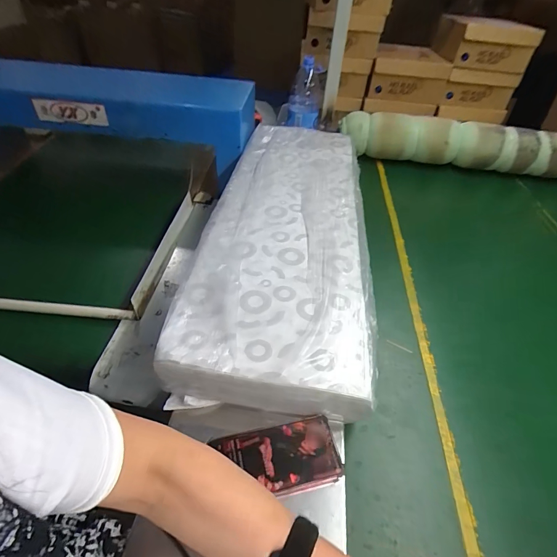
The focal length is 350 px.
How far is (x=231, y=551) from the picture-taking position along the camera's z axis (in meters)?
0.273

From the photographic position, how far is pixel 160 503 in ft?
0.917

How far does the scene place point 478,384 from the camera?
58.5 cm

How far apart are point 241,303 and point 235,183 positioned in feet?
1.231

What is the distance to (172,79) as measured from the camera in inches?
39.25

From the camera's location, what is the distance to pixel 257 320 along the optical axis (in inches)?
20.00

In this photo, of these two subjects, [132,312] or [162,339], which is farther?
[132,312]

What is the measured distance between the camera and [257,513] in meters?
0.279

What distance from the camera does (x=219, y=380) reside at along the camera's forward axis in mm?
444

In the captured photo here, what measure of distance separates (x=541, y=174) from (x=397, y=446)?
115.1cm

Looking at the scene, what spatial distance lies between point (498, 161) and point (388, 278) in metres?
0.715

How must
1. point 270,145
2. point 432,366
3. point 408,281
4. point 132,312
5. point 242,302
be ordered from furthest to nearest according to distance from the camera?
point 270,145 → point 408,281 → point 132,312 → point 432,366 → point 242,302

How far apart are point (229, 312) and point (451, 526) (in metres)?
0.394

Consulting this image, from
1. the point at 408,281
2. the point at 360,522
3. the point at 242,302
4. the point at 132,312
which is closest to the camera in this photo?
the point at 360,522

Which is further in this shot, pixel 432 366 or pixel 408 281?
pixel 408 281

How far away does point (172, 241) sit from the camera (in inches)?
32.31

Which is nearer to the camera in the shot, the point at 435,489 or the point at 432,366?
the point at 435,489

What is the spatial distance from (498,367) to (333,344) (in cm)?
33.3

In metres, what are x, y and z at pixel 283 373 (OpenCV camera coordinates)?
(0.006, 0.122, 0.449)

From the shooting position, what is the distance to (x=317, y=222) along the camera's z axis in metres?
0.699

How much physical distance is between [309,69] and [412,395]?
3.179ft

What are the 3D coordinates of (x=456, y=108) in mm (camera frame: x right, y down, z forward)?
(636, -607, 1239)

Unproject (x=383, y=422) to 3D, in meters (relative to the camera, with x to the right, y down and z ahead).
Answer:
(0.158, 0.216, 0.522)
